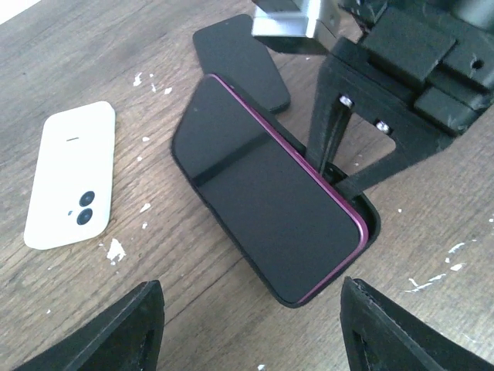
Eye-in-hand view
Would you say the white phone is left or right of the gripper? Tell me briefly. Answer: left
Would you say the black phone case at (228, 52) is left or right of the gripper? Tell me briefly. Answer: left
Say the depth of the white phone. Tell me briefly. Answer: Maybe 10.6 in.
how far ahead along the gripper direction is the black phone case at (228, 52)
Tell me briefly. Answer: 11.2 in or so.
